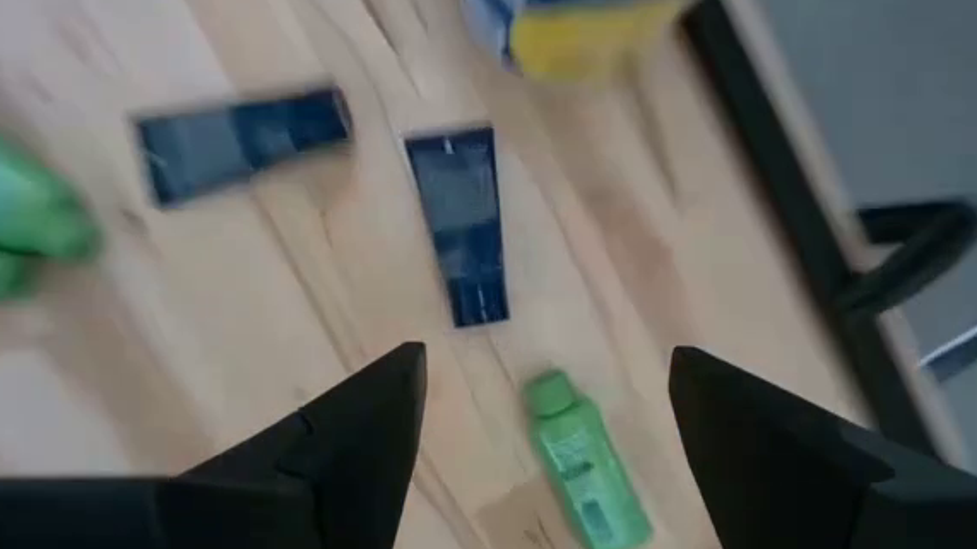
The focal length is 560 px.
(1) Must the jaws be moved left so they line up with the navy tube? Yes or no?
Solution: yes
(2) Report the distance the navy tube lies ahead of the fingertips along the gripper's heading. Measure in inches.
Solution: 6.6 in
